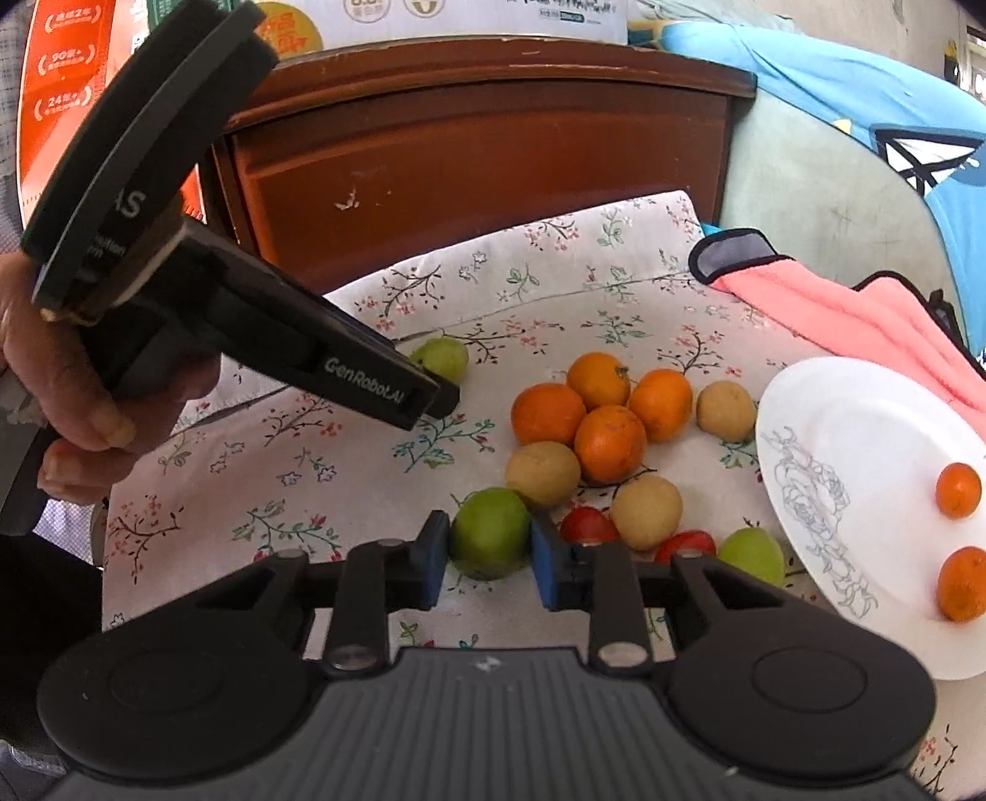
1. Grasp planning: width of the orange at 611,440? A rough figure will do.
approximately 1 in
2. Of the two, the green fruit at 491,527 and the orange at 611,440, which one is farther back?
the orange
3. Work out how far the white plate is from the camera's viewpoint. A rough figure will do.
approximately 7 in
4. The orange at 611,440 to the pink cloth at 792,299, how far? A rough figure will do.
approximately 8 in
